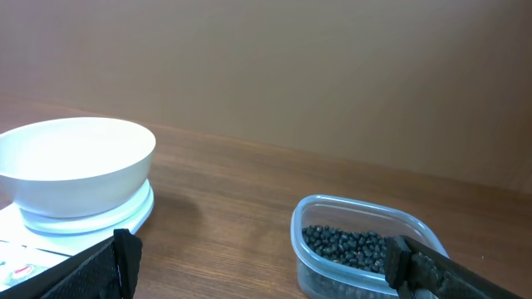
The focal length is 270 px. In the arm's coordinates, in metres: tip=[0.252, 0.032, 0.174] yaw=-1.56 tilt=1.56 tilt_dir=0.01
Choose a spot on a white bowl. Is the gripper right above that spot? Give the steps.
White bowl: at (76, 160)
Going straight down, the gripper lands: below the image
Gap right in the image ≈ -0.247 m
Gap up in the image ≈ 0.263 m
Image right, in the arm's axes = (cos(yaw), sin(yaw)) = (cos(-1.56), sin(-1.56)) = (0.011, -1.000)
Image up, in the arm's axes = (-sin(yaw), cos(yaw)) = (1.000, 0.011)
Move = gap right · image right + gap up · image up = -0.247 · (0.011, -1.000) + 0.263 · (1.000, 0.011) = (0.260, 0.250) m
New position = tip + move = (0.252, 0.032) + (0.260, 0.250) = (0.512, 0.282) m
Distance to move = √(0.260² + 0.250²) = 0.361 m
Lined up (within 0.02 m)? 0.361 ≥ 0.02, so no
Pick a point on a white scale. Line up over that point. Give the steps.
White scale: at (63, 236)
Going straight down, the gripper lands: below the image
Gap right in the image ≈ -0.194 m
Gap up in the image ≈ 0.148 m
Image right, in the arm's axes = (cos(yaw), sin(yaw)) = (cos(-1.56), sin(-1.56)) = (0.011, -1.000)
Image up, in the arm's axes = (-sin(yaw), cos(yaw)) = (1.000, 0.011)
Move = gap right · image right + gap up · image up = -0.194 · (0.011, -1.000) + 0.148 · (1.000, 0.011) = (0.146, 0.196) m
New position = tip + move = (0.252, 0.032) + (0.146, 0.196) = (0.398, 0.228) m
Distance to move = √(0.146² + 0.196²) = 0.244 m
Lined up to begin with (within 0.02 m)? 0.244 ≥ 0.02, so no
